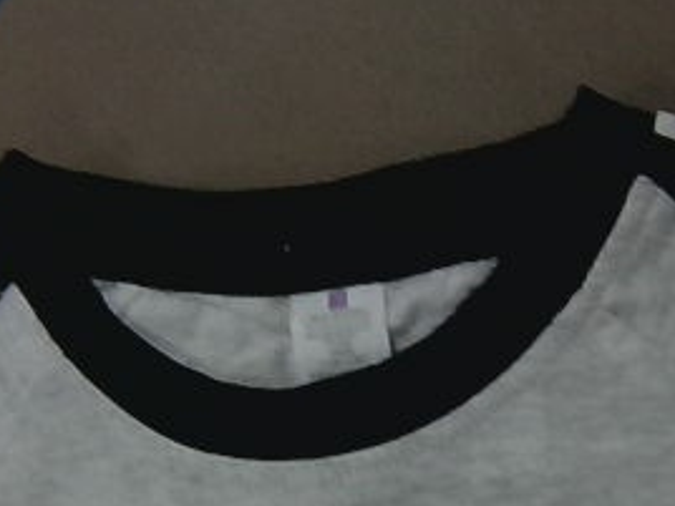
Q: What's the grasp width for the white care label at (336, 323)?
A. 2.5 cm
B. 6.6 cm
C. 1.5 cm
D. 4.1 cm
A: A. 2.5 cm
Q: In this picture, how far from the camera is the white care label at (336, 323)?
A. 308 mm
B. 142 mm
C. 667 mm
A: A. 308 mm
